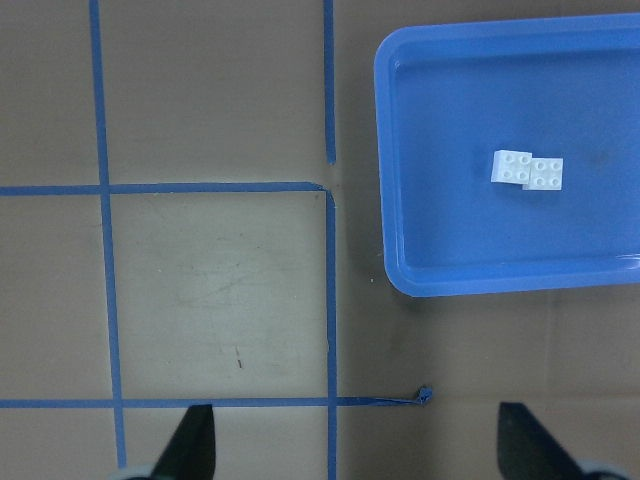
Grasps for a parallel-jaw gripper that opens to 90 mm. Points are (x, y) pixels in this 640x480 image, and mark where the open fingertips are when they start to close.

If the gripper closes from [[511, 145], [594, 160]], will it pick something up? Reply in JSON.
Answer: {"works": false, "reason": "slips"}

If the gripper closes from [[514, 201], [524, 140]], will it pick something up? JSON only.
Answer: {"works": true}

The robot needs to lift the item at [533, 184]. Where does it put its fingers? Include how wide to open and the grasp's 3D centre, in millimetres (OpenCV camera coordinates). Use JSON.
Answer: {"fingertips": [[519, 198], [529, 144]], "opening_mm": 56, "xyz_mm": [211, -74, 486]}

